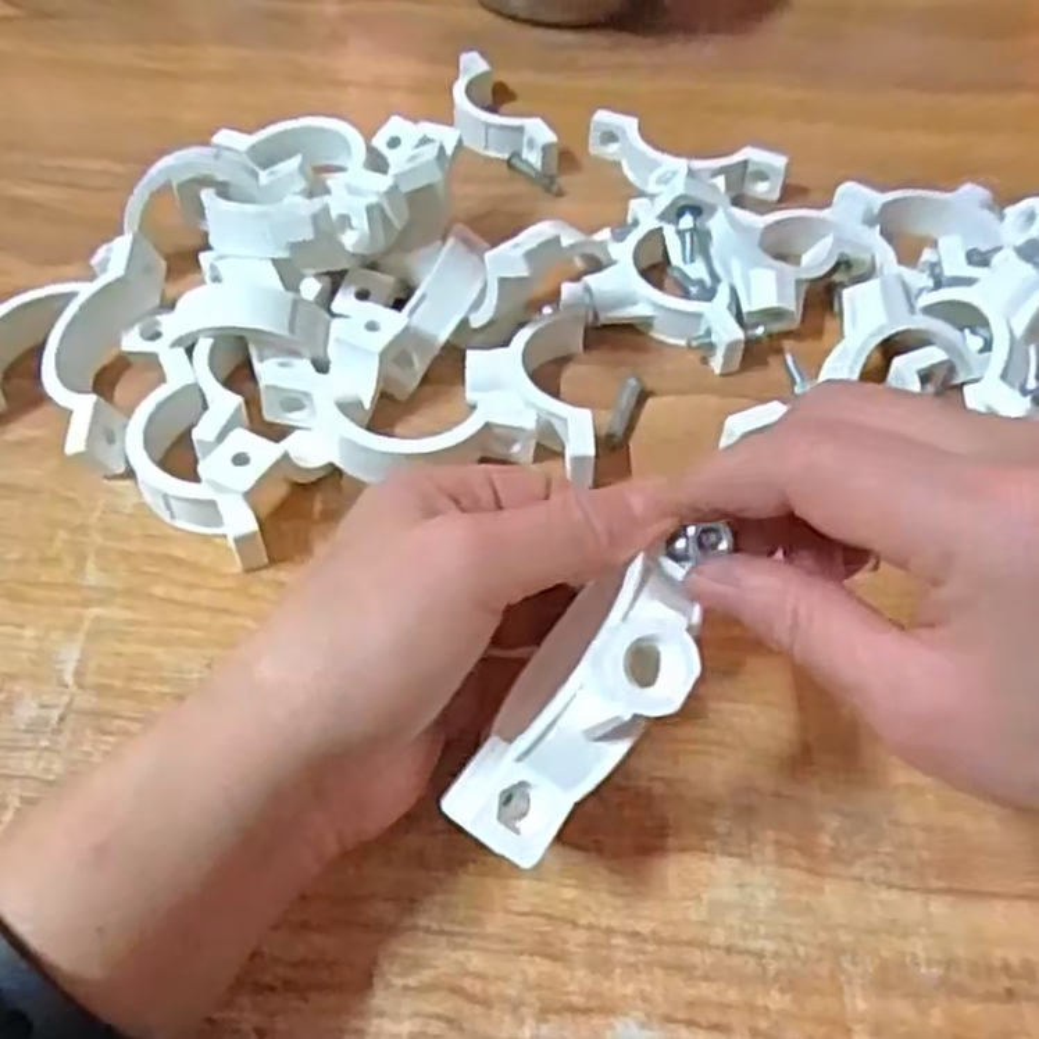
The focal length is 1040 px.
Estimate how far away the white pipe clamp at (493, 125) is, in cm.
47.8
